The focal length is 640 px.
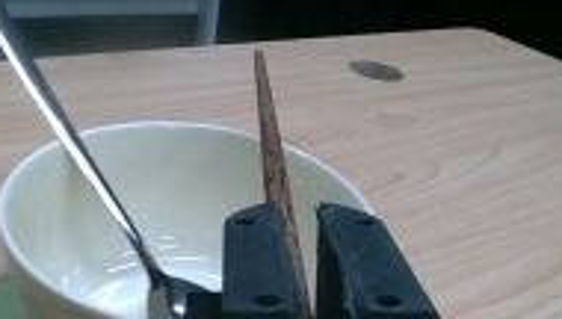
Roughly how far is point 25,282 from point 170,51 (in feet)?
1.277

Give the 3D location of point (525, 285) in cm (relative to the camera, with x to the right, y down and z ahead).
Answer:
(12.0, 6.3, 32.2)

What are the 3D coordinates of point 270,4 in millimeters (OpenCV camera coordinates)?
(-40, -508, 2189)

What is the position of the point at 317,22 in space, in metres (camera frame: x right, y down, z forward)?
(0.119, -0.461, 2.253)

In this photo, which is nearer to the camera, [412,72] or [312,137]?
[312,137]

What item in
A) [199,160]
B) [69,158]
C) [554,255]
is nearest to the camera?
[69,158]

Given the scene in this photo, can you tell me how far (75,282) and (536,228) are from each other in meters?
0.266

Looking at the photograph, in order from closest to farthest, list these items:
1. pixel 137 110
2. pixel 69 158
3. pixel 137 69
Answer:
pixel 69 158, pixel 137 110, pixel 137 69

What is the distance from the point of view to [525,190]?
0.418 metres

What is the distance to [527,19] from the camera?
4.098ft

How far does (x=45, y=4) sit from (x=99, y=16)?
9.36 inches

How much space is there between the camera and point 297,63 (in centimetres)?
55.8

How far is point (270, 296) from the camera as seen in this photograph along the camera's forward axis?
0.081m

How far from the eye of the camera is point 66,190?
225mm

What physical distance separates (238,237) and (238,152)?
0.159 metres

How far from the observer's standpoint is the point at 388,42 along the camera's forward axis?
66.8cm

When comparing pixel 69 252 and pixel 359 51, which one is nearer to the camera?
pixel 69 252

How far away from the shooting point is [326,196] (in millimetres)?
236

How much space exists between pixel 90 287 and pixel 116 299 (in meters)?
0.011

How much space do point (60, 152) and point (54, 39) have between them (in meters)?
1.811

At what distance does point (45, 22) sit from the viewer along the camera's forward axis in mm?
1855

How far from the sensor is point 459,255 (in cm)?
33.5
